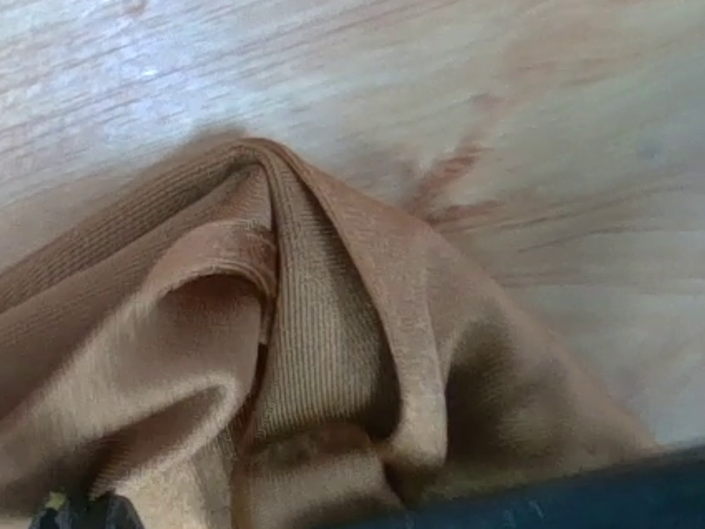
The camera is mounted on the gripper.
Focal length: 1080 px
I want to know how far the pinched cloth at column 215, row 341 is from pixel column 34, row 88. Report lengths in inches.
1.6

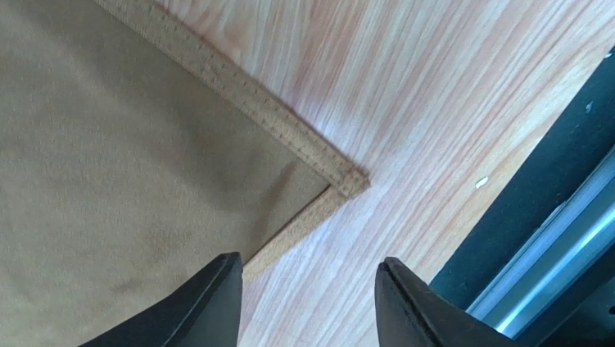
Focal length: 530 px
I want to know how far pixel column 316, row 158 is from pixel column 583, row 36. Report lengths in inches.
3.1

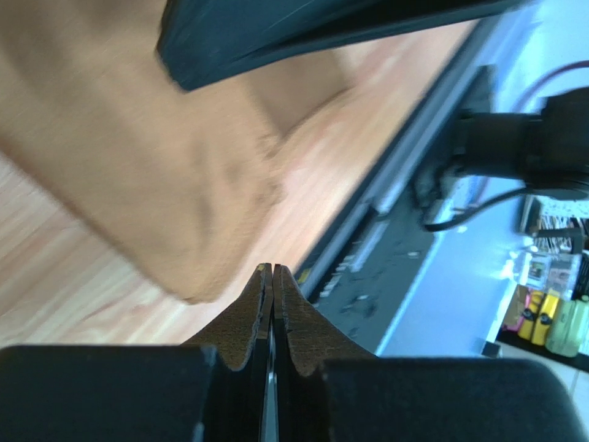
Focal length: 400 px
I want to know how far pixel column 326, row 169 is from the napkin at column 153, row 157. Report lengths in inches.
5.0

